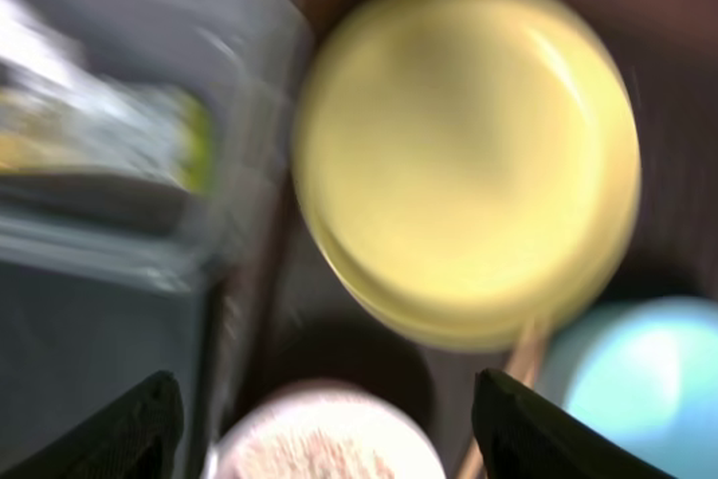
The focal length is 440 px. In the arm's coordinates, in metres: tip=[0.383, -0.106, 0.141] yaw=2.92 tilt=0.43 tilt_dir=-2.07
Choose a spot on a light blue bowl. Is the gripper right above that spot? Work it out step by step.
Light blue bowl: pixel (646, 372)
Going straight down, the gripper lands at: (287, 289)
Error right in the image ≈ 0.212 m
Error up in the image ≈ -0.050 m
Image right, in the arm's axes = (cos(yaw), sin(yaw)) = (cos(2.92), sin(2.92)) = (-0.976, 0.220)
Image up, in the arm's axes = (-sin(yaw), cos(yaw)) = (-0.220, -0.976)
Move = error right · image right + error up · image up = 0.212 · (-0.976, 0.220) + (-0.050) · (-0.220, -0.976) = (-0.196, 0.095) m
New position = tip + move = (0.383, -0.106) + (-0.196, 0.095) = (0.187, -0.011) m
Length of the move = √((-0.196)² + 0.095²) = 0.218 m
Lined up (within 0.02 m)? 0.218 ≥ 0.02, so no
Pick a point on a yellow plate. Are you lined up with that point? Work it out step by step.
Yellow plate: pixel (467, 171)
Going straight down, the gripper lands at: (287, 289)
Error right in the image ≈ 0.100 m
Error up in the image ≈ 0.067 m
Image right, in the arm's axes = (cos(yaw), sin(yaw)) = (cos(2.92), sin(2.92)) = (-0.976, 0.220)
Image up, in the arm's axes = (-sin(yaw), cos(yaw)) = (-0.220, -0.976)
Move = error right · image right + error up · image up = 0.100 · (-0.976, 0.220) + 0.067 · (-0.220, -0.976) = (-0.112, -0.043) m
New position = tip + move = (0.383, -0.106) + (-0.112, -0.043) = (0.271, -0.149) m
Length of the move = √((-0.112)² + (-0.043)²) = 0.120 m
Lined up (within 0.02 m)? 0.120 ≥ 0.02, so no
